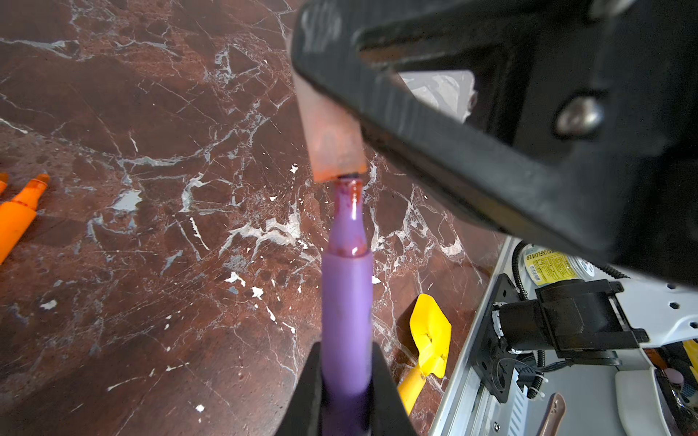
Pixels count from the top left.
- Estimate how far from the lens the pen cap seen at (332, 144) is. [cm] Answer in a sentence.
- The distance between the lens and the pen cap seen at (332, 144) is 6.5 centimeters.
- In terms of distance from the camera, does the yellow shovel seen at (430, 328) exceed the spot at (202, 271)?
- yes
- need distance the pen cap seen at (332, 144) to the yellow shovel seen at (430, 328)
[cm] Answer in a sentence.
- A straight line from the pen cap seen at (332, 144) to the yellow shovel seen at (430, 328) would be 28.0 centimeters long.
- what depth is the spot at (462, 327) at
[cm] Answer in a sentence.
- The z-distance from the camera to the spot at (462, 327) is 35.2 centimeters.
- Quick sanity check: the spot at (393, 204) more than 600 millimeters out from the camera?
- no
